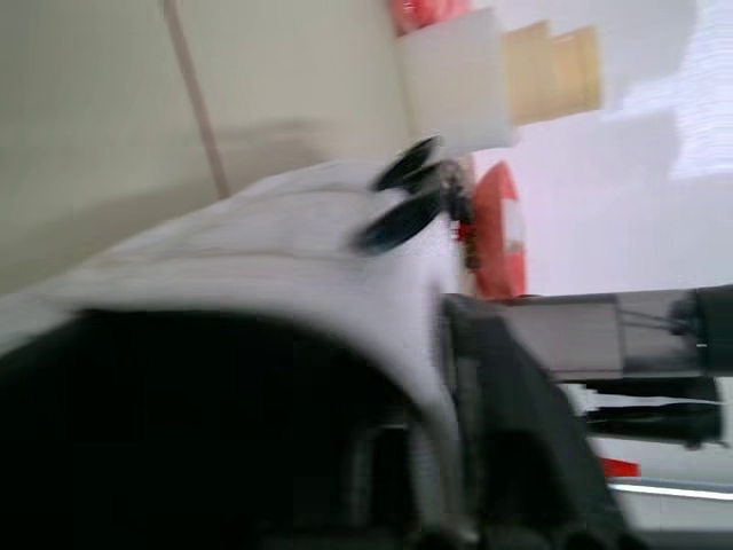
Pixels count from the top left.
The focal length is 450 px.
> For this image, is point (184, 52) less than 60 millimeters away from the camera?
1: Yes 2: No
2
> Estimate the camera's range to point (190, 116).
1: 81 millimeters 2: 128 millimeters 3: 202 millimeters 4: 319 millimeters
2
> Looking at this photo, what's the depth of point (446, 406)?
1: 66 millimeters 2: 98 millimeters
1
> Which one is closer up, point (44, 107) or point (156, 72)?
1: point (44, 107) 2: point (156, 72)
1
